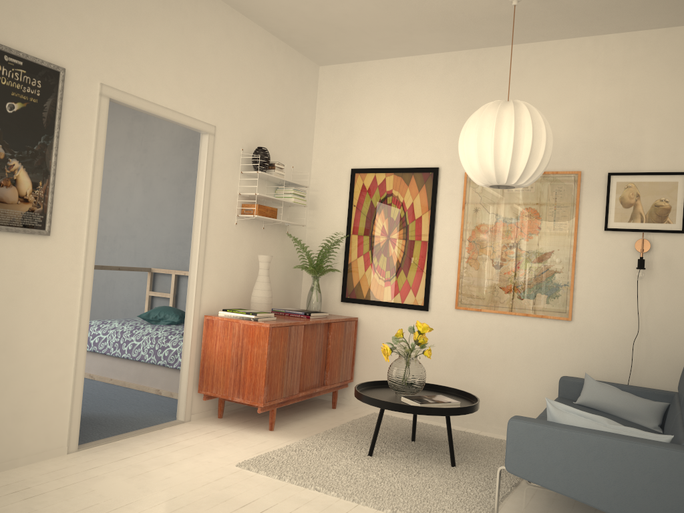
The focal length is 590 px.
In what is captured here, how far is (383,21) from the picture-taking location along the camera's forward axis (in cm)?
422

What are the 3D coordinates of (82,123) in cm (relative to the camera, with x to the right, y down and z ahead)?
(-139, -69, 318)

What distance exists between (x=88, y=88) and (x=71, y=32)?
0.29 m

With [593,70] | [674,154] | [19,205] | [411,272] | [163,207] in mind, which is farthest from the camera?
[163,207]

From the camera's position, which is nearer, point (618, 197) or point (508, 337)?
point (618, 197)

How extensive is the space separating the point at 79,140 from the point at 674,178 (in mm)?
3660

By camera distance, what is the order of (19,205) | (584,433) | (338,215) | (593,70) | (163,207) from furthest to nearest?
1. (163,207)
2. (338,215)
3. (593,70)
4. (19,205)
5. (584,433)

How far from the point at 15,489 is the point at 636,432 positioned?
2.74 metres

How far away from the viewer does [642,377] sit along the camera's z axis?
3.91 metres

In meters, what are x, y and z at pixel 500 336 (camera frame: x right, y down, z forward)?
(1.17, 0.63, 4.37)

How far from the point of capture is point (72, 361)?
3208mm

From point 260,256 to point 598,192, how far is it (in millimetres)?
2422

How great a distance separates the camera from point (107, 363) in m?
5.03

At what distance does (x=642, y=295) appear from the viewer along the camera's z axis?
12.9 ft

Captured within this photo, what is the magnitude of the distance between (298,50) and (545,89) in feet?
6.55

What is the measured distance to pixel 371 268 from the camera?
16.0 ft

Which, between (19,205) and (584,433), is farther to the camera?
(19,205)

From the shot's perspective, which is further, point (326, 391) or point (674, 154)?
point (326, 391)

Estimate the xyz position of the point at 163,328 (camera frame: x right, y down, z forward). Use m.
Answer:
(-1.49, 0.64, 4.95)

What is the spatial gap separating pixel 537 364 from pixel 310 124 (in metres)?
2.72

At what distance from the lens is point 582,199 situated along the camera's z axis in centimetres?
416

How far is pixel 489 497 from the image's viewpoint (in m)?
3.01

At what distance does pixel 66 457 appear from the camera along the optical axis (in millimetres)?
3149
